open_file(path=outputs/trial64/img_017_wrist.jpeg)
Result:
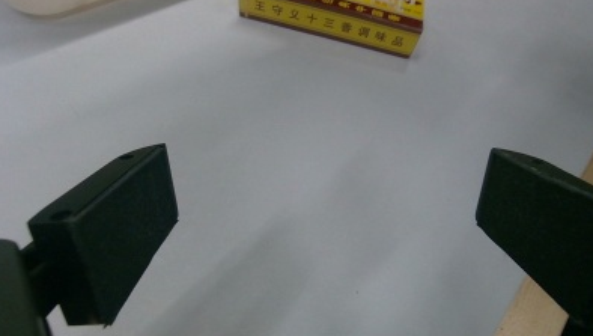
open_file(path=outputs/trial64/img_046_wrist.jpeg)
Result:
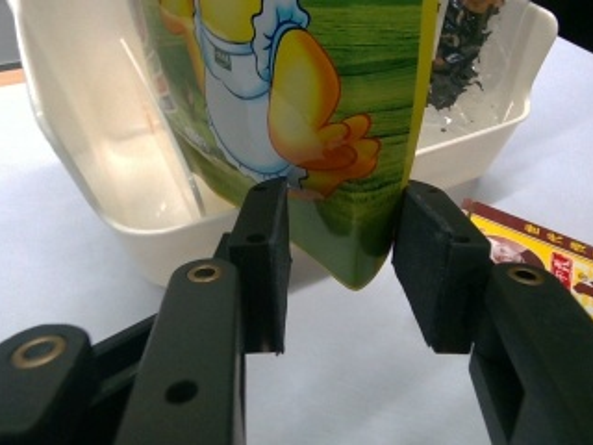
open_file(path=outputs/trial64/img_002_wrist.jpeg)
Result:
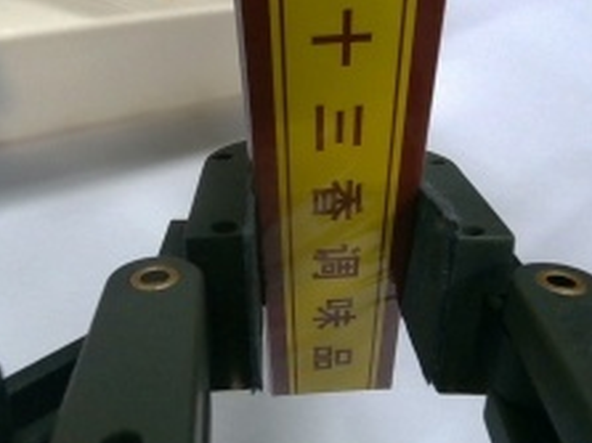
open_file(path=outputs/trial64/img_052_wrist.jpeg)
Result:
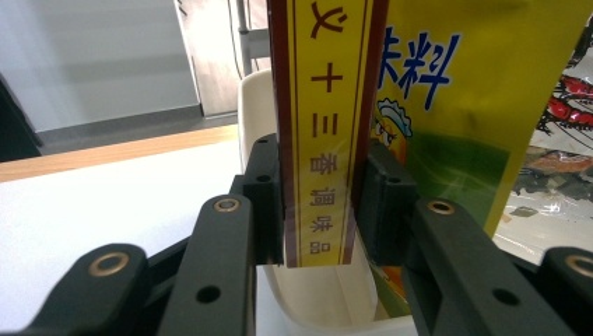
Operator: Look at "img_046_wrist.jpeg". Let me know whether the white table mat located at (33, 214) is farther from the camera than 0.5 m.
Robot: No
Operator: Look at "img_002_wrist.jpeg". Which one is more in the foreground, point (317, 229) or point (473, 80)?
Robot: Point (317, 229)
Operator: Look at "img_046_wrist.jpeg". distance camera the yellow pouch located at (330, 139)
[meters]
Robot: 0.092 m
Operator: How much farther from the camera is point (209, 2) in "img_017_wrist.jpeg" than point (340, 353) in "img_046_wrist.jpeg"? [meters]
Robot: 0.058 m
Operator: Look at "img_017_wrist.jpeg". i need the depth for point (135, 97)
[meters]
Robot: 0.178 m
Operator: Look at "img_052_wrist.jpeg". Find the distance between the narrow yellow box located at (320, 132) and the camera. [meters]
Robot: 0.082 m
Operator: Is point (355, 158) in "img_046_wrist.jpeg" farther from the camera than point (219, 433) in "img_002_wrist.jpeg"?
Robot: No
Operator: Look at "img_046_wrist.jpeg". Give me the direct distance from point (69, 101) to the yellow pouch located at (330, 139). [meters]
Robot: 0.138 m
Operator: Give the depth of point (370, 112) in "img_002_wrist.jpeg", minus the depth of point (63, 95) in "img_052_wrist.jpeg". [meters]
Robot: -1.256 m
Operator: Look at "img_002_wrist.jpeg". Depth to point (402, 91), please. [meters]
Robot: 0.079 m
